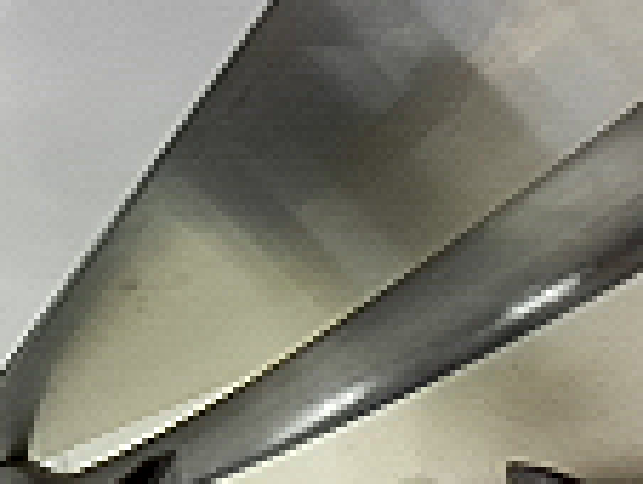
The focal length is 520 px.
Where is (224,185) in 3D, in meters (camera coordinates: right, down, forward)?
(-0.026, -0.015, 0.137)

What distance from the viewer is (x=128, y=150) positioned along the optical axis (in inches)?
3.99

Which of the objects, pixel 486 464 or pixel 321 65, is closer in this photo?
pixel 321 65

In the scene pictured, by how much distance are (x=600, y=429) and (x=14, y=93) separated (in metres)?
0.89

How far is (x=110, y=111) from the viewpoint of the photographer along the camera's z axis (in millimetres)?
92

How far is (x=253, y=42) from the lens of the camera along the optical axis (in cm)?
9.6

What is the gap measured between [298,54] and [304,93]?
13 millimetres

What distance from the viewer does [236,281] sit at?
201 millimetres

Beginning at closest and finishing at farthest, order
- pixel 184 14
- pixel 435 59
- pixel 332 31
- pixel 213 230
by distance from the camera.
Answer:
pixel 184 14, pixel 332 31, pixel 435 59, pixel 213 230

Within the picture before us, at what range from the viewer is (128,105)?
0.302 ft

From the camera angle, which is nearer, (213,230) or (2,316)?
(2,316)

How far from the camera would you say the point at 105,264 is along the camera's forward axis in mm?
135

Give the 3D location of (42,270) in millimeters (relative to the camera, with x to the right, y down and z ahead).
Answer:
(-69, 7, 122)

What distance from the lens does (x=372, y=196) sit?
6.99 inches

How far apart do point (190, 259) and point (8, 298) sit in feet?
0.18

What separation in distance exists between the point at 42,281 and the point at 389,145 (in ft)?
0.34

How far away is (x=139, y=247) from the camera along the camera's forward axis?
0.14 m

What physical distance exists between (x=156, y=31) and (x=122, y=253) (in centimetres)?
7.0

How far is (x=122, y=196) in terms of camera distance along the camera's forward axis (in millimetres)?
111

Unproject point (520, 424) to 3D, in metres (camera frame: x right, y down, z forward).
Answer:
(0.314, 0.291, 0.849)

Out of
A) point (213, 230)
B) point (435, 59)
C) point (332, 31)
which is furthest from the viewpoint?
point (213, 230)

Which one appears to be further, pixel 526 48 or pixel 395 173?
pixel 395 173

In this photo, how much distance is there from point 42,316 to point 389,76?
114 millimetres
